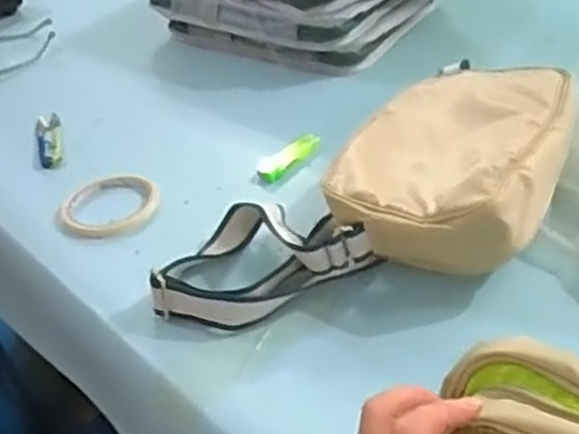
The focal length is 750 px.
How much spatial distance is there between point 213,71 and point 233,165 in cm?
20.9

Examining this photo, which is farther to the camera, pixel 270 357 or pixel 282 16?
pixel 282 16

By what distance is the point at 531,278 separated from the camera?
58.2 cm

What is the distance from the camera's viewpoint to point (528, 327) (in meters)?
0.552

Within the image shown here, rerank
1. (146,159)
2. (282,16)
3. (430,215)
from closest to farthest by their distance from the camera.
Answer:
(430,215), (146,159), (282,16)

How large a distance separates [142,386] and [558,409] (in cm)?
32.6

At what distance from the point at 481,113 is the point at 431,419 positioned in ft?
1.122

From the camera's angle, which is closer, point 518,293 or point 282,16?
point 518,293

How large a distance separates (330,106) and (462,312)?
1.106ft

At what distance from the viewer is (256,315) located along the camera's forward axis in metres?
0.591

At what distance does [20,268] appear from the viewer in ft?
2.320

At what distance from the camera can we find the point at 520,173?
0.556m

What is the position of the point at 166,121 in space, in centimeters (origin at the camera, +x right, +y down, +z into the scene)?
(-13.5, -10.5, 82.7)

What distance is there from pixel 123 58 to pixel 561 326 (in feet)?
2.131

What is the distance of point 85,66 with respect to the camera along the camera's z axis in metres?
0.963

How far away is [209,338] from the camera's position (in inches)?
22.96

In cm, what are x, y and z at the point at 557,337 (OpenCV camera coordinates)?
(19.3, 8.7, 53.9)

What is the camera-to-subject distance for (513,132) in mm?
588

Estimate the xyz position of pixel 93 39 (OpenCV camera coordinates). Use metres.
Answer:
(-0.268, -0.244, 1.029)

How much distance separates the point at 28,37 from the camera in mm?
1050

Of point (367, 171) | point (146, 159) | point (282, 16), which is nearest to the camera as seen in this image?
point (367, 171)

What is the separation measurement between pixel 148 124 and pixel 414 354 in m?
0.422

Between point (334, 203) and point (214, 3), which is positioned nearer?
point (334, 203)
